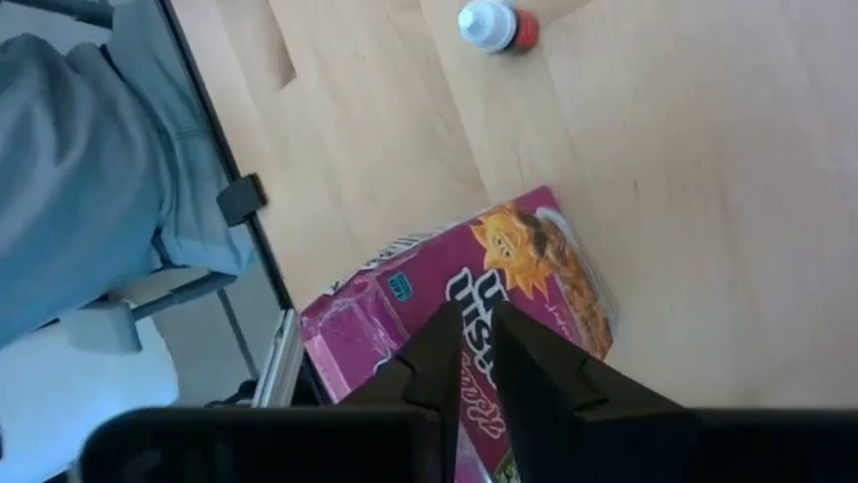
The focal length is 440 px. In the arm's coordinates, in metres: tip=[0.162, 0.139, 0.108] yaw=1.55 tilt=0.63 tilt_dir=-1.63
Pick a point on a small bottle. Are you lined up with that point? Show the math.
Small bottle: at (499, 27)
Going straight down, the gripper lands at: (596, 222)
Gap right in the image ≈ -0.032 m
Gap up in the image ≈ 0.074 m
Image right, in the arm's axes = (cos(yaw), sin(yaw)) = (cos(1.55), sin(1.55)) = (0.021, 1.000)
Image up, in the arm's axes = (-sin(yaw), cos(yaw)) = (-1.000, 0.021)
Move = gap right × image right + gap up × image up = -0.032 × (0.021, 1.000) + 0.074 × (-1.000, 0.021) = (-0.075, -0.030) m
Goal = tip + move = (0.162, 0.139) + (-0.075, -0.030) = (0.087, 0.109) m
Length of the move = √((-0.075)² + (-0.030)²) = 0.081 m
Lined up (within 0.02 m)? 0.081 ≥ 0.02, so no
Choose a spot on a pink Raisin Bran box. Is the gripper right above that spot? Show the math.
Pink Raisin Bran box: at (499, 256)
Going straight down, the gripper lands at: (596, 222)
Gap right in the image ≈ -0.011 m
Gap up in the image ≈ 0.003 m
Image right, in the arm's axes = (cos(yaw), sin(yaw)) = (cos(1.55), sin(1.55)) = (0.021, 1.000)
Image up, in the arm's axes = (-sin(yaw), cos(yaw)) = (-1.000, 0.021)
Move = gap right × image right + gap up × image up = -0.011 × (0.021, 1.000) + 0.003 × (-1.000, 0.021) = (-0.003, -0.011) m
Goal = tip + move = (0.162, 0.139) + (-0.003, -0.011) = (0.159, 0.128) m
Length of the move = √((-0.003)² + (-0.011)²) = 0.011 m
Lined up (within 0.02 m)? 0.011 < 0.02, so yes
